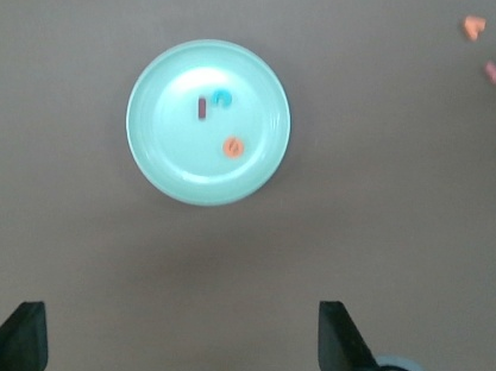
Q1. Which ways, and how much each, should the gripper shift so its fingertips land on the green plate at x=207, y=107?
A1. Right 0.3 centimetres, up 6.3 centimetres and forward 41.3 centimetres.

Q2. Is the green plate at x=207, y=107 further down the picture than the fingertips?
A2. No.

